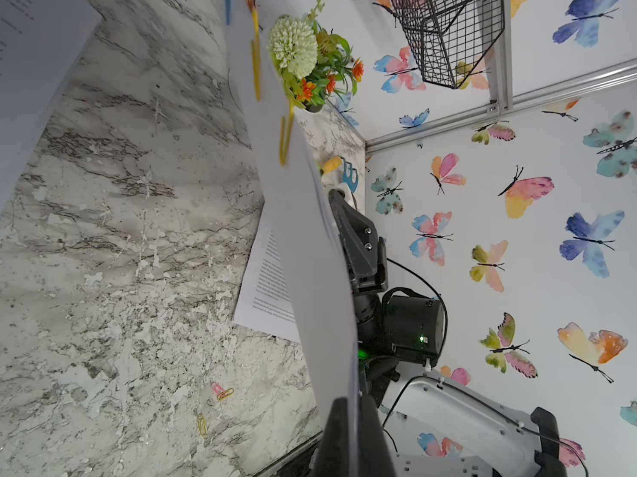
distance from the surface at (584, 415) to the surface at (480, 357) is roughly 22.1 cm
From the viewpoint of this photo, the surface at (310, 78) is 43.7 cm away.
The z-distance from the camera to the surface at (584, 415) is 56.4 cm.
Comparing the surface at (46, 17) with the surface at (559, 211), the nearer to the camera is the surface at (46, 17).
